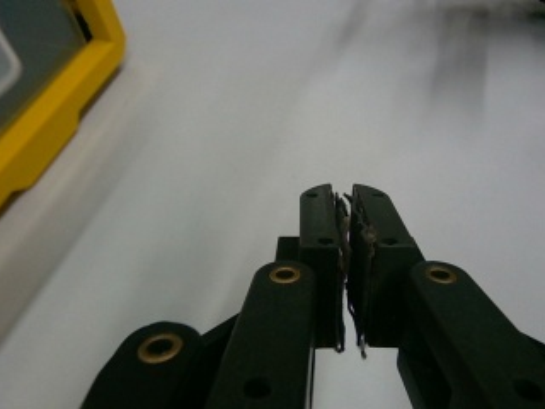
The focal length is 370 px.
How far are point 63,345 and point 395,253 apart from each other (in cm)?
17.0

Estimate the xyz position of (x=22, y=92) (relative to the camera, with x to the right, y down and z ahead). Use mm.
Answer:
(-143, -64, 226)

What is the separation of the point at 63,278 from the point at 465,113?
27.1 cm

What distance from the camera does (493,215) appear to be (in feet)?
0.68

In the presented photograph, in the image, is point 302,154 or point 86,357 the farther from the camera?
point 302,154

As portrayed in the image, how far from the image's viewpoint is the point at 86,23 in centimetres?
25.9

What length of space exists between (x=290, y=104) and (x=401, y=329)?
20.8cm

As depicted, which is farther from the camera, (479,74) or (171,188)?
(479,74)

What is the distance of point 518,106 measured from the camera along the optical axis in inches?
10.00

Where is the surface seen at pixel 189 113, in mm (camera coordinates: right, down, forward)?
(-56, -63, 260)

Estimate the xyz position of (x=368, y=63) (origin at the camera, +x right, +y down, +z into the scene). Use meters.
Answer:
(0.076, -0.111, 0.285)

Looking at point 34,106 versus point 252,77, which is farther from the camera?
point 252,77

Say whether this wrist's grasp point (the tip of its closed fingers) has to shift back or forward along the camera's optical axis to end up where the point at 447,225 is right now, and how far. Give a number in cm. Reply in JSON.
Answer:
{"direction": "forward", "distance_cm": 9.3}

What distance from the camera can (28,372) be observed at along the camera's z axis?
17.4 cm

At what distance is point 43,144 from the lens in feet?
0.76

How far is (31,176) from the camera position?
8.95 inches

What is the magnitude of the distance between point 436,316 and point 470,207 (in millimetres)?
178

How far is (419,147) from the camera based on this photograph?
237 mm

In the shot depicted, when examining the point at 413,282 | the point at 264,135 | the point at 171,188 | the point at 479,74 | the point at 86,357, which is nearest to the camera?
the point at 413,282

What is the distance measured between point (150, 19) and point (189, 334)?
32.7 cm

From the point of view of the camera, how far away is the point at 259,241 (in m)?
0.20

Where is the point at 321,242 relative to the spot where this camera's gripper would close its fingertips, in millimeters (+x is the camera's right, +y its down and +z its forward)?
(-9, 1, -28)

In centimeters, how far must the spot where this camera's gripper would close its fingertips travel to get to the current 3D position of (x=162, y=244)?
12.4

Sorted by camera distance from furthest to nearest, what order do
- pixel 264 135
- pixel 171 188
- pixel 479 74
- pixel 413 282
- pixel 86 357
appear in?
pixel 479 74 > pixel 264 135 > pixel 171 188 > pixel 86 357 > pixel 413 282

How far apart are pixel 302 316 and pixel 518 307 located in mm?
171

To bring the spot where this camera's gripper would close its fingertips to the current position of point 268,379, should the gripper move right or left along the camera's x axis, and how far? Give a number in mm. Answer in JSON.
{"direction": "left", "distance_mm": 21}

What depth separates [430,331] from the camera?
0.06 m
